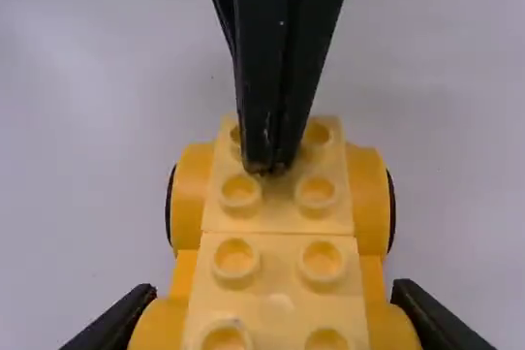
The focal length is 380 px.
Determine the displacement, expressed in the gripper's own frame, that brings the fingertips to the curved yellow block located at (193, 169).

22 millimetres to the left, 30 millimetres up, 16 millimetres forward

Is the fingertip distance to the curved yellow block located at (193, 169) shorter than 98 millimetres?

yes

